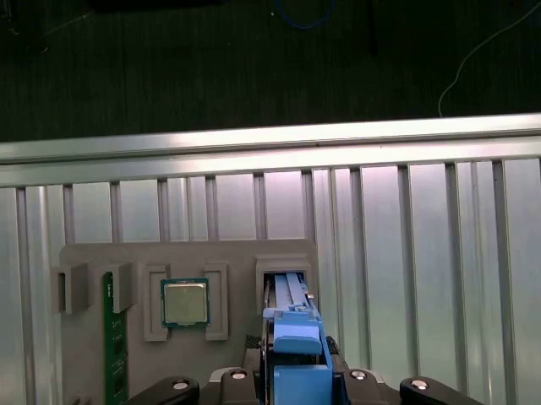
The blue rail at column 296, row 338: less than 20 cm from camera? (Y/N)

Y

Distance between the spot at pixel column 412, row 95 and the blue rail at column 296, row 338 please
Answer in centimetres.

113 cm

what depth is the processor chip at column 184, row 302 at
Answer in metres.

0.25 m

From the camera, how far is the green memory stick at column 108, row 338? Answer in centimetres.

24 cm

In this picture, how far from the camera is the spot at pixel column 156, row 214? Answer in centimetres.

27 cm

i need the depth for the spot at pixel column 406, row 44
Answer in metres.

1.07 m

